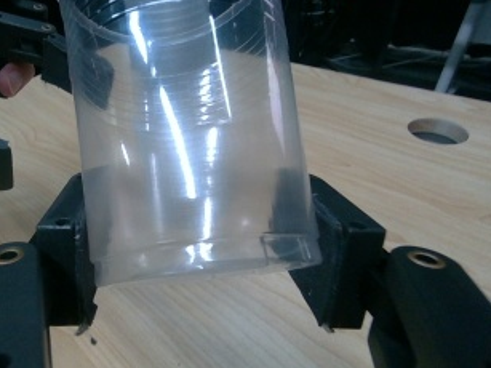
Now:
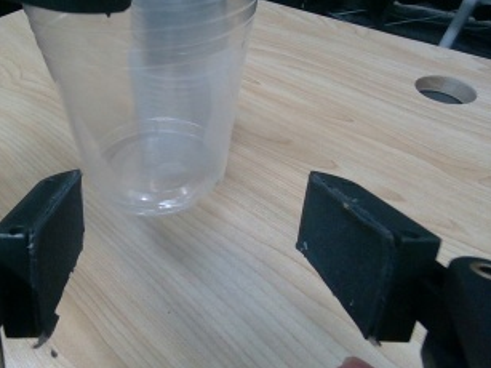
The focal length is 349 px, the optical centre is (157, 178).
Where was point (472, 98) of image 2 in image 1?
[464, 137]
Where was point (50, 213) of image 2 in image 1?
on the gripper
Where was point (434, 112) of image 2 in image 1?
[428, 153]
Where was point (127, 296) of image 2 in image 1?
[137, 349]
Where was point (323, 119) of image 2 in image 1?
[321, 165]
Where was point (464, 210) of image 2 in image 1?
[467, 249]
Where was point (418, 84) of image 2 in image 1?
[410, 126]
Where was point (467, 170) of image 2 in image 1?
[467, 209]
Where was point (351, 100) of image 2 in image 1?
[346, 145]
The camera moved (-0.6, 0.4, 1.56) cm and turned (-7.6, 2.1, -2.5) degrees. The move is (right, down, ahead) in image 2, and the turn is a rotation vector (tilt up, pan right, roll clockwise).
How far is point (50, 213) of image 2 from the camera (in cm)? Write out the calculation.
Same point in image 1: it moves with the camera, so can't triangulate
Estimated depth ≈ 7.7 cm
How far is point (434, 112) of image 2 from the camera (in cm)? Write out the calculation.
Same point in image 1: (428, 153)
Lens distortion: small
With the camera's turn undone = (428, 153) rotated by (7.6, -2.1, 2.5) degrees = (414, 119)
Parallax in x = 414 − 434 = -20 px
Pixels from centre = 414 − 157 = 257 px
Depth = (focal length × move right − pixels from centre × move ahead) / parallax = (349 × (-0.6) − 257 × 1.56) / (-20) = (-209.4 − 400.92) / (-20) = -610.32 / (-20) = 30.5 cm
